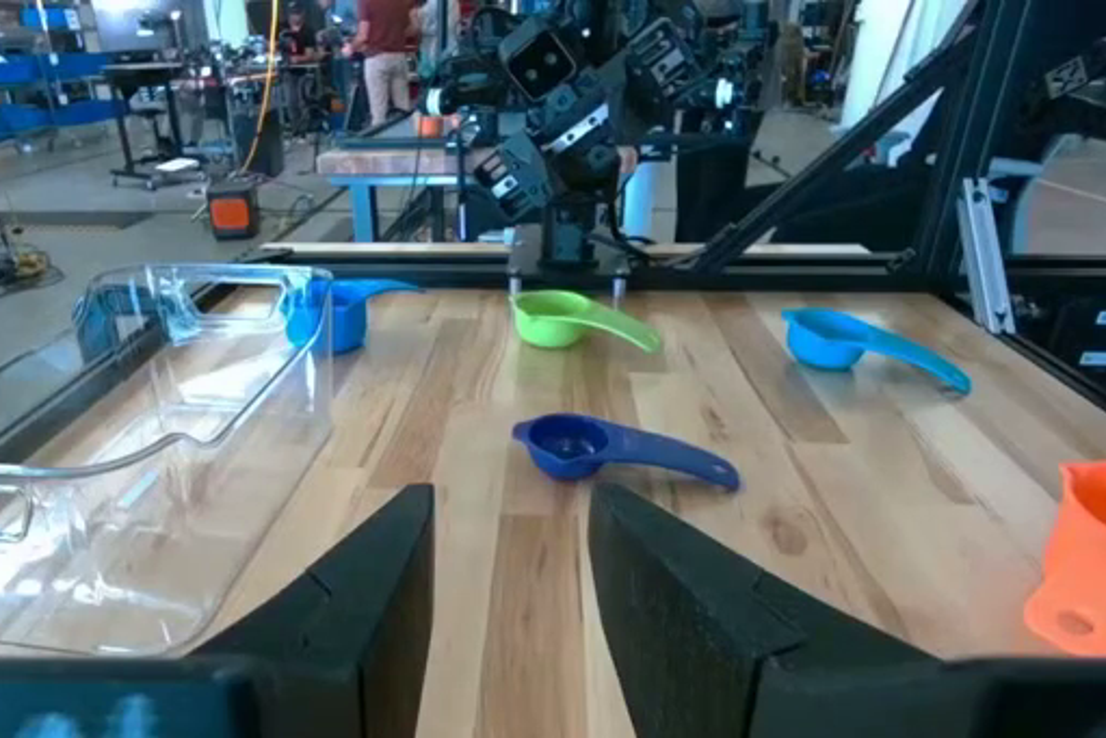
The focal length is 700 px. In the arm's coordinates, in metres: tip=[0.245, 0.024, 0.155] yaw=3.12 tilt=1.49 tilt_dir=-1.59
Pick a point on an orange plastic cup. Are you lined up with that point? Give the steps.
Orange plastic cup: pixel (1085, 609)
Spot straight below the gripper: below the picture
Error right in the picture ≈ 0.218 m
Error up in the picture ≈ 0.112 m
Picture right, in the arm's axes = (cos(yaw), sin(yaw)) = (cos(3.12), sin(3.12)) = (-1.000, 0.022)
Picture up, in the arm's axes = (-sin(yaw), cos(yaw)) = (-0.022, -1.000)
Move = error right × picture right + error up × picture up = 0.218 × (-1.000, 0.022) + 0.112 × (-0.022, -1.000) = (-0.220, -0.107) m
Target = tip + move = (0.245, 0.024) + (-0.220, -0.107) = (0.025, -0.083) m
Distance to move = √((-0.220)² + (-0.107)²) = 0.245 m
Lined up (within 0.02 m)? 0.245 ≥ 0.02, so no
